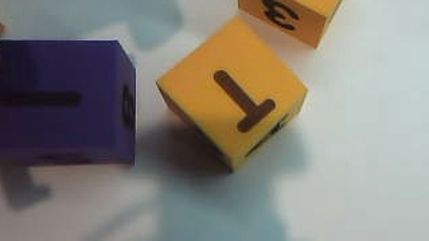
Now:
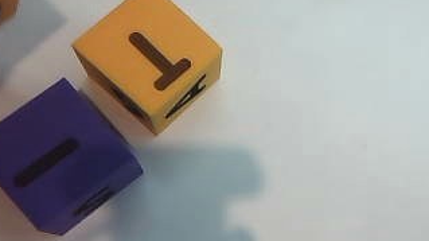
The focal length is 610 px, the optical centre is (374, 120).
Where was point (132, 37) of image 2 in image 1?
[217, 74]
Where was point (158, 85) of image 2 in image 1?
[241, 127]
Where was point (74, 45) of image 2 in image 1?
[158, 82]
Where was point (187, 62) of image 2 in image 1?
[272, 103]
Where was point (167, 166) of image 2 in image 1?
[243, 205]
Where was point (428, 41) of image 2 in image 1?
out of view
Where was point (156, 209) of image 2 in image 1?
out of view
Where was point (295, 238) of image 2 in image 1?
out of view
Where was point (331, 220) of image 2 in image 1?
out of view
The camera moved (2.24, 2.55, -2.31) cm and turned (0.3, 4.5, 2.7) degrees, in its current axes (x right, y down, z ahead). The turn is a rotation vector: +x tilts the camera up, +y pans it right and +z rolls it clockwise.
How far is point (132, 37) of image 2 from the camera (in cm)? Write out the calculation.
In image 1: (217, 74)
Lens distortion: small
Without the rotation = (217, 74) rotated by (-0.3, -4.5, -2.7) degrees = (163, 85)
Parallax in y = 85 - 37 = 48 px
Pixels from centre = 85 - 120 = -35 px
Depth = (focal length * move down - pixels from centre * move ahead) / parallax = (610 * 2.55 - (-35) * (-2.31)) / 48 = (1555.5 - 80.85) / 48 = 1474.65 / 48 = 30.7 cm
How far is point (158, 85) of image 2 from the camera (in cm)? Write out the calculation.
In image 1: (241, 127)
Lens distortion: small
Without the rotation = (241, 127) rotated by (-0.3, -4.5, -2.7) degrees = (190, 138)
Parallax in y = 138 - 85 = 53 px
Pixels from centre = 138 - 120 = 18 px
Depth = (focal length * move down - pixels from centre * move ahead) / parallax = (610 * 2.55 - 18 * (-2.31)) / 53 = (1555.5 - (-41.58)) / 53 = 1597.08 / 53 = 30.1 cm
